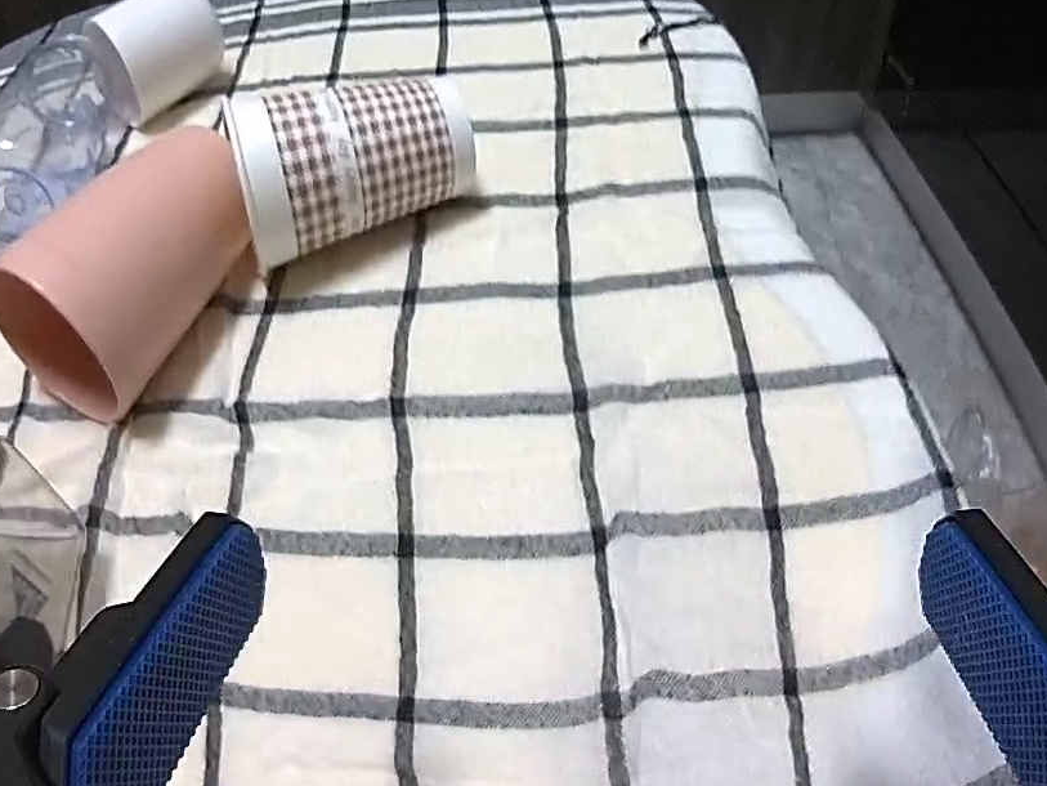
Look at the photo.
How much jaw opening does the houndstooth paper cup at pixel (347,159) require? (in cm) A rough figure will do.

6 centimeters.

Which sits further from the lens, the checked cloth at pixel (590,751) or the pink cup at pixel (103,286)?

The pink cup.

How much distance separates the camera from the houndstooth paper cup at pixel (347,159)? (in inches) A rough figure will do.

11 inches.

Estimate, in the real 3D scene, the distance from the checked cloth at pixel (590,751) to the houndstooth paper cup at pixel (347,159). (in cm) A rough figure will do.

21 centimeters.

